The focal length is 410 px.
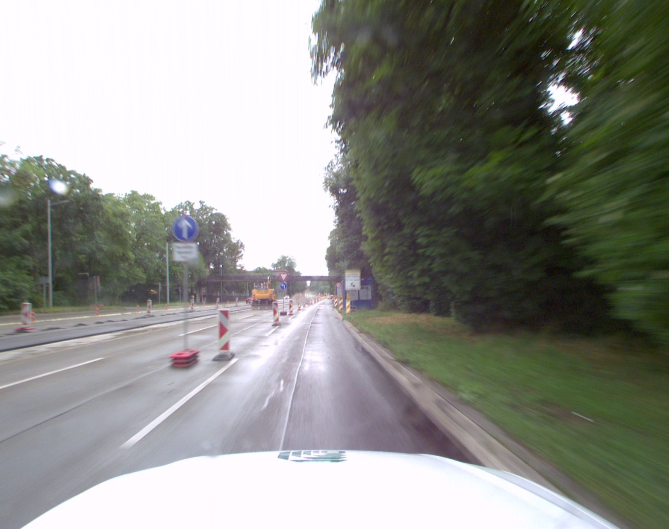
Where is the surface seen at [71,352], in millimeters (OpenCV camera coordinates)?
(-7459, 2451, 11098)

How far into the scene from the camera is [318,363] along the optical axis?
939 centimetres

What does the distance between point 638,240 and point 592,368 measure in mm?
3227

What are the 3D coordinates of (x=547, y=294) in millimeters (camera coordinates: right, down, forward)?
(5181, 762, 10537)

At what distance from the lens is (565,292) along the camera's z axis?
1258 centimetres

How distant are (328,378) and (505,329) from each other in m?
5.63

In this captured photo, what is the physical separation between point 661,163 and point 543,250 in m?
5.09

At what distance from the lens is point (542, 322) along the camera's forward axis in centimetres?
1090

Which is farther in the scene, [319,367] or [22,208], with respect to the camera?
[22,208]

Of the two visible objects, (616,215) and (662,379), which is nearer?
(616,215)

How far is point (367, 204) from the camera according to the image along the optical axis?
1181 centimetres

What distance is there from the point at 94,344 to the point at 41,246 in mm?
34627

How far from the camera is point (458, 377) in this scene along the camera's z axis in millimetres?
6498

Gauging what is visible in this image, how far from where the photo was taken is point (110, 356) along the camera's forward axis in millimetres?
10414

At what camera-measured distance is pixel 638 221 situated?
15.4ft

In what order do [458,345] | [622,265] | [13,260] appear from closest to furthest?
1. [622,265]
2. [458,345]
3. [13,260]

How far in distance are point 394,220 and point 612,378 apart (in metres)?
6.59

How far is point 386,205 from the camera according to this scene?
12307 millimetres

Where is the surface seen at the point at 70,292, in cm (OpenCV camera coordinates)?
(-2934, 308, 4388)

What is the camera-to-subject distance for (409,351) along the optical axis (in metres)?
9.49

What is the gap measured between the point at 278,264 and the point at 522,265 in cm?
2605

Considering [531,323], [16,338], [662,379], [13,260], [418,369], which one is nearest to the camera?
[662,379]
